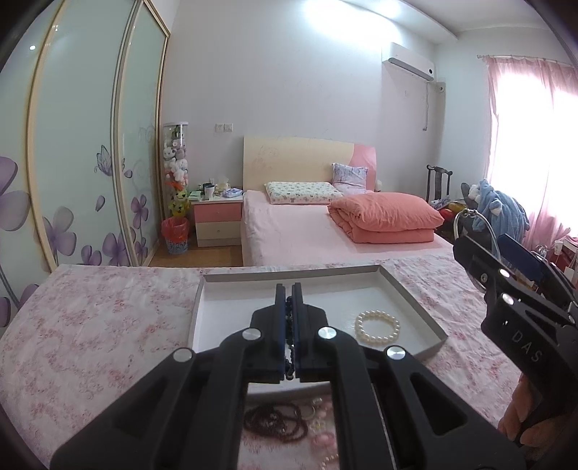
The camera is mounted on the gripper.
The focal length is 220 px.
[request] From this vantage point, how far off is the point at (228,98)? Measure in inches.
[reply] 71.1 in
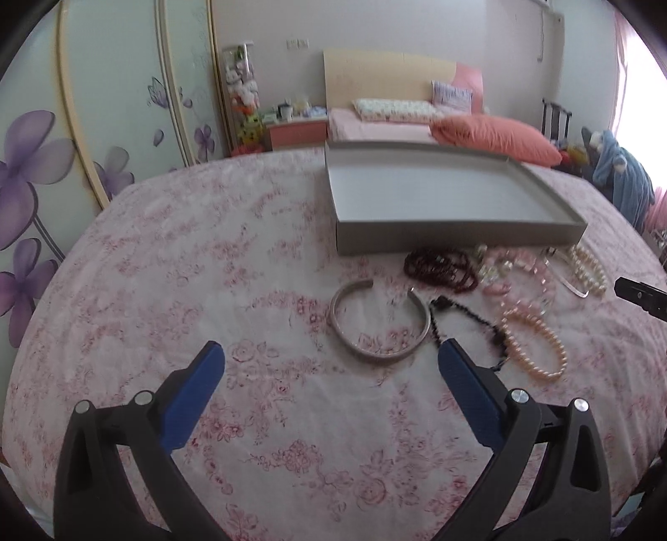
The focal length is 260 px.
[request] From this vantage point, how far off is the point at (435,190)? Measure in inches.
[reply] 11.4 in
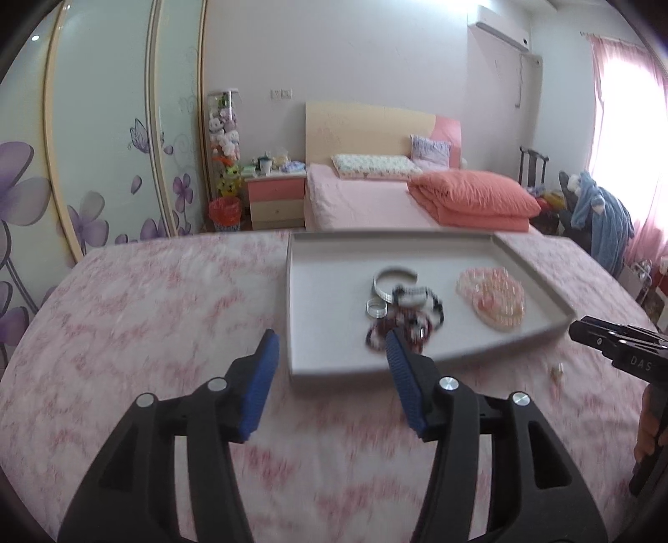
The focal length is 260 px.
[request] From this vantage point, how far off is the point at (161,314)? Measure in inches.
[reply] 9.1 in
